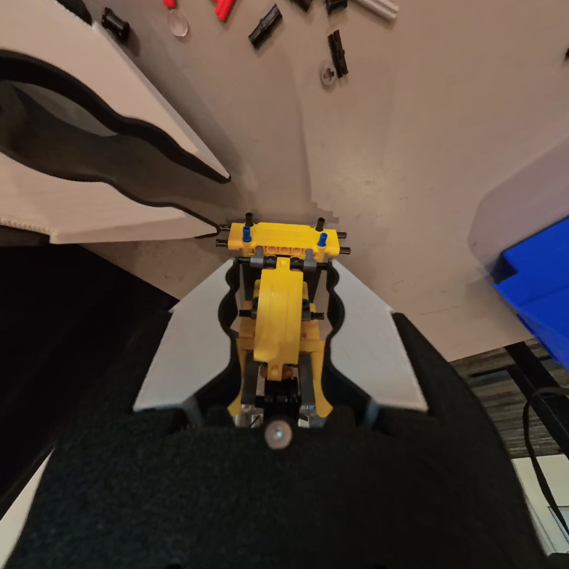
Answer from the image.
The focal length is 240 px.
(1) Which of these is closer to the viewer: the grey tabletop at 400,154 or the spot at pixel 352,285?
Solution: The spot at pixel 352,285
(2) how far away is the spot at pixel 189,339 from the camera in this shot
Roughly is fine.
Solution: About 8 centimetres
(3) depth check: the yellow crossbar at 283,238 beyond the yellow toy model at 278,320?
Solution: Yes
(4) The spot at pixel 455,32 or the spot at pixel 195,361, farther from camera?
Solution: The spot at pixel 455,32
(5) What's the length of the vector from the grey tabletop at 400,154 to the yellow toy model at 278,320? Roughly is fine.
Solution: About 12 centimetres
